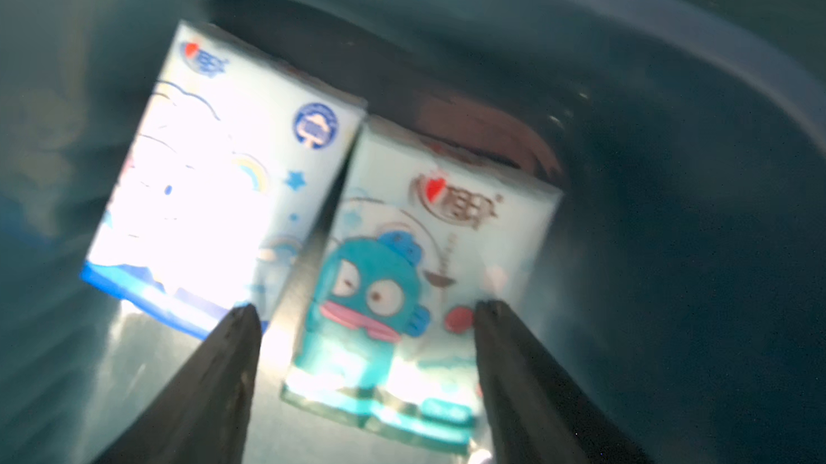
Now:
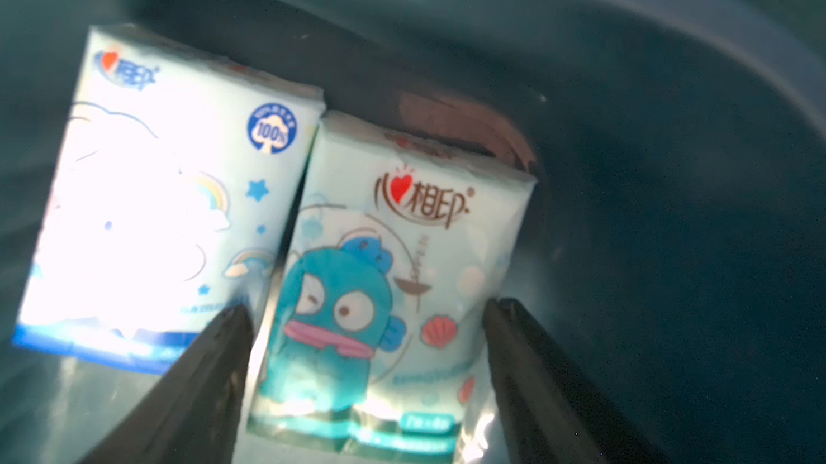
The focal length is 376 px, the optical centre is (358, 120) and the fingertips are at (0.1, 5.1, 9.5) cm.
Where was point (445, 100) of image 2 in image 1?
[476, 111]
